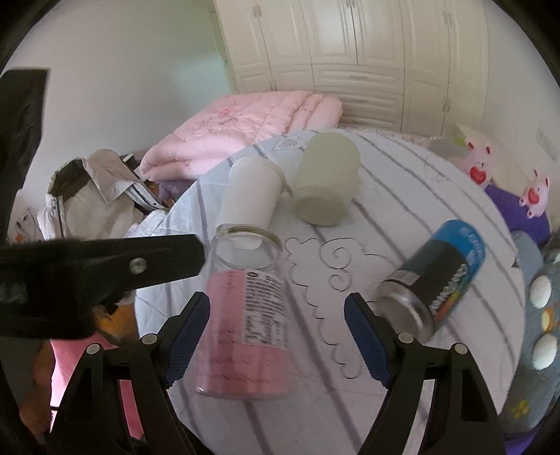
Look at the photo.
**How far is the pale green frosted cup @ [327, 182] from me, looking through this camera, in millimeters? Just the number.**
213

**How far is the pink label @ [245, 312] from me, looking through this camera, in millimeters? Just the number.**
132

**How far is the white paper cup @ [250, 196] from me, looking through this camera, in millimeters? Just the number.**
227

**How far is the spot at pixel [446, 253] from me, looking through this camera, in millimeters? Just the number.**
131

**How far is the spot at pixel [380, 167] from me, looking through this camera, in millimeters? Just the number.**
306

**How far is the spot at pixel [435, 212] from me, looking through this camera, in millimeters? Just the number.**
230

